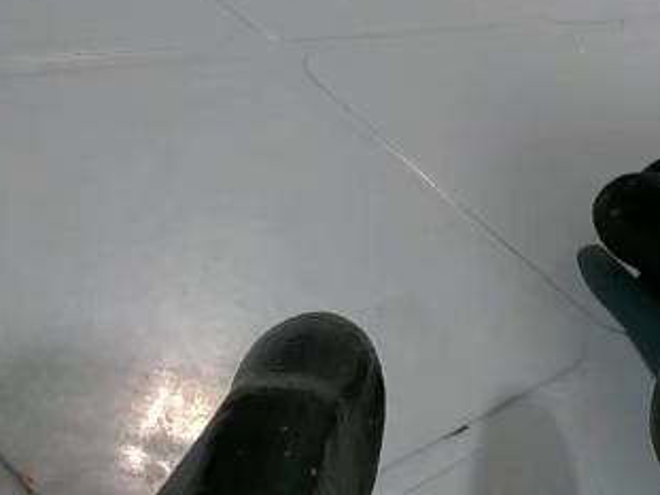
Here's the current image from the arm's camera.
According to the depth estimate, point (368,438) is 9.2 cm from the camera.
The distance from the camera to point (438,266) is 17.8 cm.
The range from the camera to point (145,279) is 14.9 cm.
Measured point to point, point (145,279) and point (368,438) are 6.8 cm apart.
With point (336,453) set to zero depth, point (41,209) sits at 8.0 cm.
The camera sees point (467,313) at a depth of 17.1 cm.
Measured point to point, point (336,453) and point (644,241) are 14.2 cm apart.
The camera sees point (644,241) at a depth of 19.5 cm.
